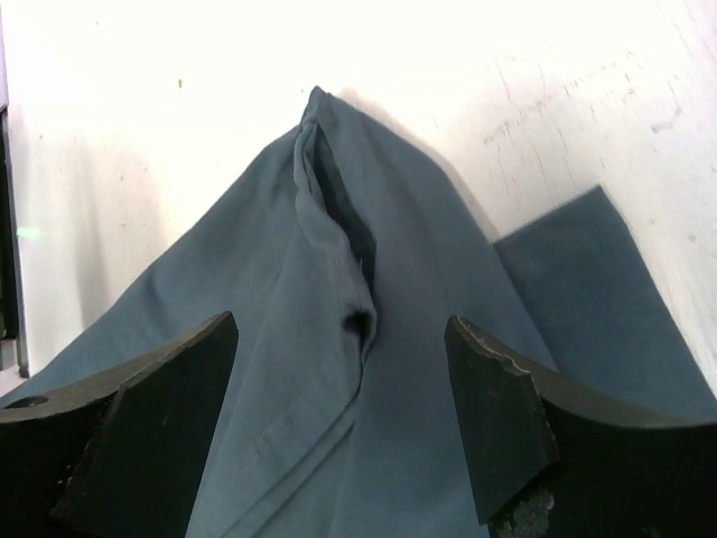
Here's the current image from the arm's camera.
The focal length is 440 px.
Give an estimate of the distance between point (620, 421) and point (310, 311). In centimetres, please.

Roughly 16.8 centimetres.

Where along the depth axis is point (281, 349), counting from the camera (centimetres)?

Roughly 22.1 centimetres.

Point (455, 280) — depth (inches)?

Roughly 7.5 inches.

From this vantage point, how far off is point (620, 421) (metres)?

Roughly 0.060 metres.

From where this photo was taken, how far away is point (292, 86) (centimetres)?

Roughly 24.3 centimetres.

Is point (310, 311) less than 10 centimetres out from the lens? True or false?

False.

